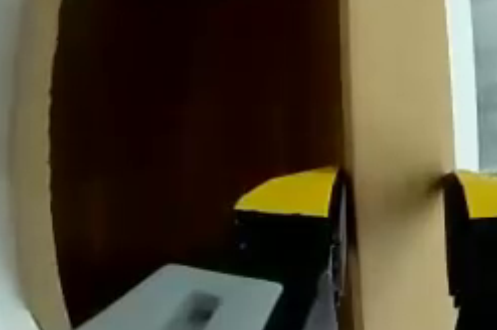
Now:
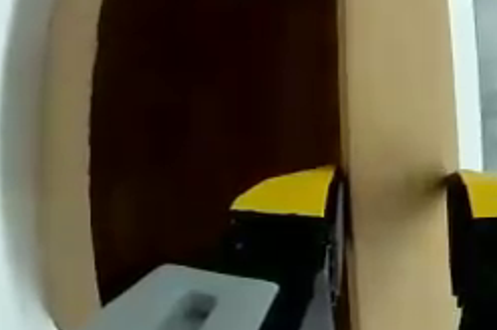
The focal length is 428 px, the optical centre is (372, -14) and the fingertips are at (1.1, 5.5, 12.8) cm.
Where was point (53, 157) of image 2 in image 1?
[21, 150]
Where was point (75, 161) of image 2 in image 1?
[39, 153]
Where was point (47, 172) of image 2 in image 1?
[16, 163]
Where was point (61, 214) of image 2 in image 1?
[28, 205]
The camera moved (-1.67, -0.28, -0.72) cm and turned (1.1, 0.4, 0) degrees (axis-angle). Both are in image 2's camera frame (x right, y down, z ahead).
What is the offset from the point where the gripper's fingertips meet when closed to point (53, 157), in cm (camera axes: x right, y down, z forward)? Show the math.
In image 1: (21, 150)
Lens distortion: too large to triangulate
Depth by eye ≈ 16.1 cm
Right of the camera ≈ -16.5 cm
Down from the camera ≈ 8.9 cm
From the fingertips = (right, down, depth) - fingertips = (-16.5, 8.9, 16.1) - (1.1, 5.5, 12.8) = (-17.6, 3.4, 3.3) cm
Would the fingertips close on that exact spot? no
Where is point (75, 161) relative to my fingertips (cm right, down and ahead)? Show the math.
In image 1: (39, 153)
Lens distortion: too large to triangulate
Depth by eye ≈ 14.2 cm
Right of the camera ≈ -13.1 cm
Down from the camera ≈ 7.7 cm
From the fingertips = (right, down, depth) - fingertips = (-13.1, 7.7, 14.2) - (1.1, 5.5, 12.8) = (-14.2, 2.2, 1.4) cm
Would the fingertips close on that exact spot? no
